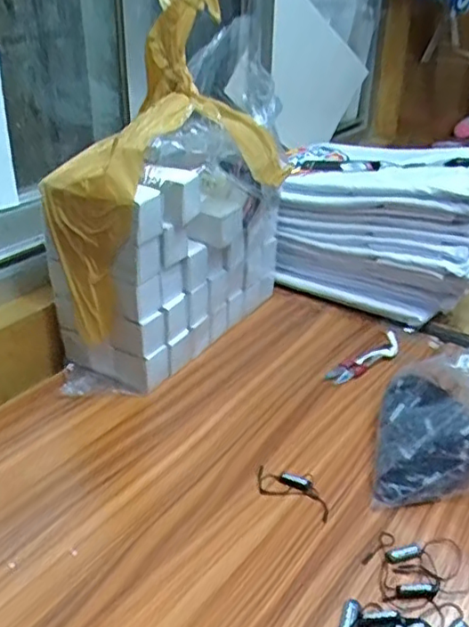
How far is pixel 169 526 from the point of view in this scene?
502 millimetres

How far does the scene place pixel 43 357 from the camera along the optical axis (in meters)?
0.690

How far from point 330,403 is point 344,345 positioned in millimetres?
116

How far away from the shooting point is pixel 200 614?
0.436 m

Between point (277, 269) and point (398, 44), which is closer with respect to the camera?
point (277, 269)

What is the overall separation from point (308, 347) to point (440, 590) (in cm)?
34.3

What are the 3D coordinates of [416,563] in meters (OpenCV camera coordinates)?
(0.140, 0.191, 0.477)

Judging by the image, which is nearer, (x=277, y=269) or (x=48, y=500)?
(x=48, y=500)

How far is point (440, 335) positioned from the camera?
77.1 cm

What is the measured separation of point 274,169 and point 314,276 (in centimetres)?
19.9

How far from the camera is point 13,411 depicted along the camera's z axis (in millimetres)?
630

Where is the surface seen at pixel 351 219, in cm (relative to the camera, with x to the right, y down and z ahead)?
(14.6, -11.8, 77.2)

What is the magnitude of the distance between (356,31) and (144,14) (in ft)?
1.765

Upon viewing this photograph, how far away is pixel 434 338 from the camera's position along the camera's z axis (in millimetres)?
764

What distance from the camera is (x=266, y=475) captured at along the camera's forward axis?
0.557 metres

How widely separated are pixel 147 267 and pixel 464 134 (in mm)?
1456

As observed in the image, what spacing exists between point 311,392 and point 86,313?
0.842 ft

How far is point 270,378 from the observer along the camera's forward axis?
0.693 m

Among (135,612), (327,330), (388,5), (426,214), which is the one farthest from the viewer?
(388,5)

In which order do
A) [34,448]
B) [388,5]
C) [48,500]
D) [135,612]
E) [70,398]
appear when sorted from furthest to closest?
[388,5]
[70,398]
[34,448]
[48,500]
[135,612]

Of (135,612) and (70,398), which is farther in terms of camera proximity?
(70,398)

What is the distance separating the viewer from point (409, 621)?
432 millimetres

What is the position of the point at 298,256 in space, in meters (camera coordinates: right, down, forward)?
(0.087, -0.077, 0.839)
